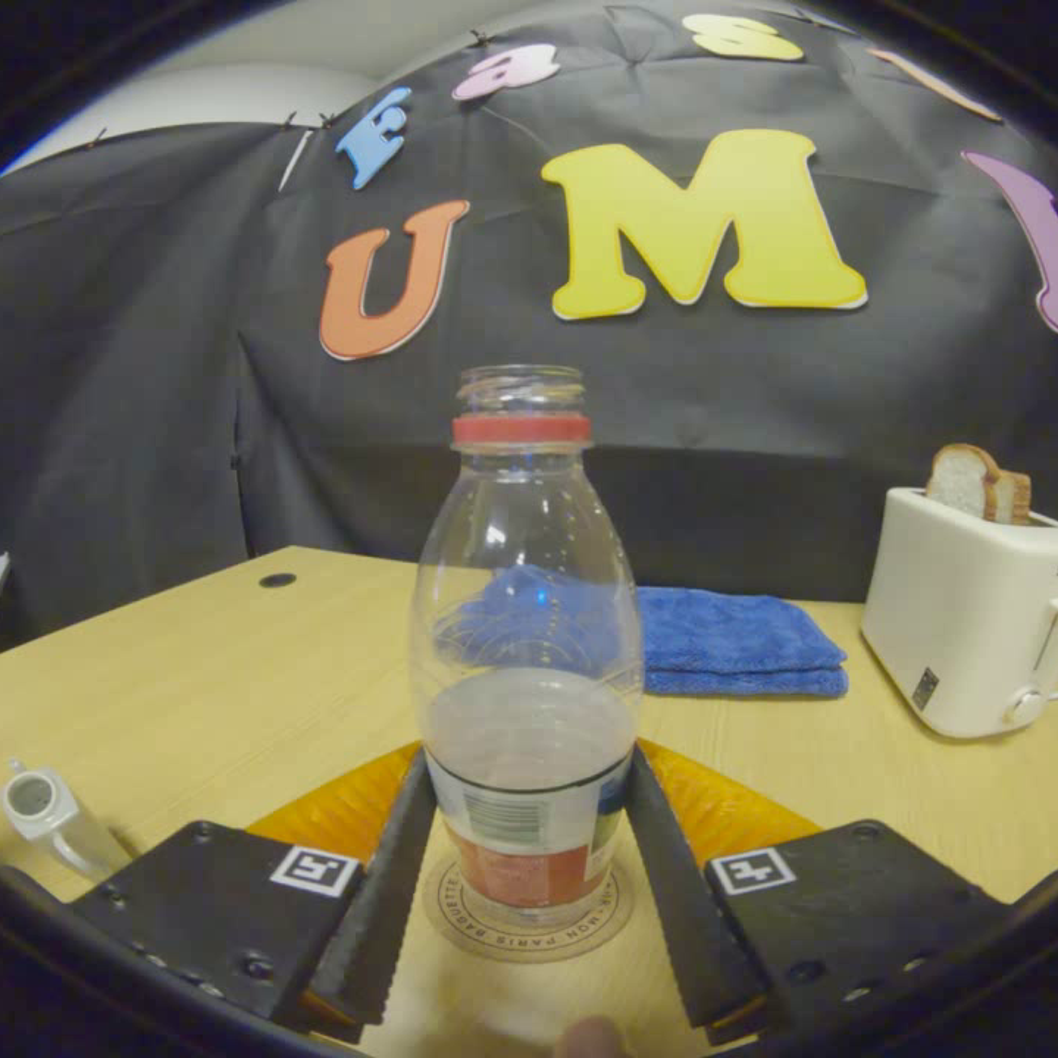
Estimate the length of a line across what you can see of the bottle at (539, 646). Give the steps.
Physical size ≈ 5.2 cm
Endpoints: (410, 646), (641, 646)
Apparent size = 641 - 410 = 231 px
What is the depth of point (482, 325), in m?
0.573
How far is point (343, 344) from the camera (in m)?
0.715
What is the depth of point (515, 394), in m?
0.092
